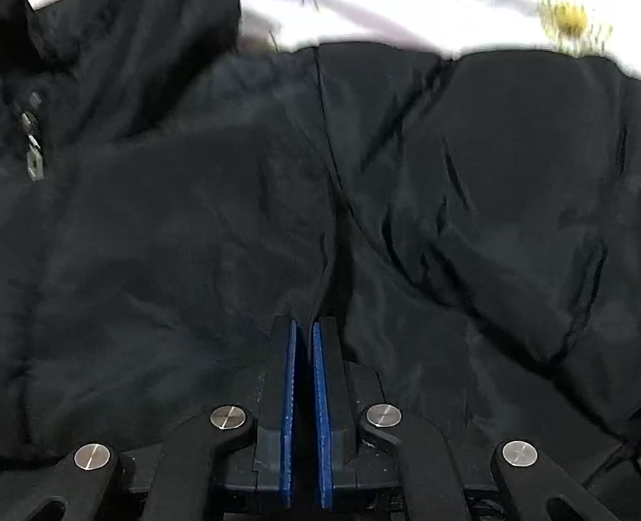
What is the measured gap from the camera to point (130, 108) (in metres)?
0.21

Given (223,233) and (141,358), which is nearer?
(141,358)

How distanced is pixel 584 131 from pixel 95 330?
0.618ft

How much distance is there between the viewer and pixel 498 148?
142 millimetres

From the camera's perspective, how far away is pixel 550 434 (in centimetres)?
11.0

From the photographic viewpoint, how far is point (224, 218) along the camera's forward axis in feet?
0.51

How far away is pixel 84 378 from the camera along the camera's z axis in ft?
0.42

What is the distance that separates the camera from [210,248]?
0.15 meters

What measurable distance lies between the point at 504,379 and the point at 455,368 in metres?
0.02

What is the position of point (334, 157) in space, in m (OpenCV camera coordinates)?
(0.006, -0.042, 0.174)

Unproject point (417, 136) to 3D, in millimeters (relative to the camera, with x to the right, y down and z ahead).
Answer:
(38, -48, 163)

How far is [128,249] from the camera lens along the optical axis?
148 mm

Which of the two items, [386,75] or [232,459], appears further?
[386,75]

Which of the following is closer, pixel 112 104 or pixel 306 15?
pixel 112 104

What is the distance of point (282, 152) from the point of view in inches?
6.91

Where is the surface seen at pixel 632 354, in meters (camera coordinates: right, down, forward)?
(0.085, 0.028, 0.095)

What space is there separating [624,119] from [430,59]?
99 millimetres

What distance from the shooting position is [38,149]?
8.56 inches

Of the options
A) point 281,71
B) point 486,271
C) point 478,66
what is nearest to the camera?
point 486,271

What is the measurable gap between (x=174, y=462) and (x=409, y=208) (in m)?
0.11

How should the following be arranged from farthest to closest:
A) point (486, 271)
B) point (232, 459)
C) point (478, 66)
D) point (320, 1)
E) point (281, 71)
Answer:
point (320, 1), point (281, 71), point (478, 66), point (486, 271), point (232, 459)

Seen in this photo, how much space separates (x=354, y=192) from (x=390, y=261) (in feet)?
0.10

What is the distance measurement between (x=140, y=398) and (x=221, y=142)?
0.11 metres
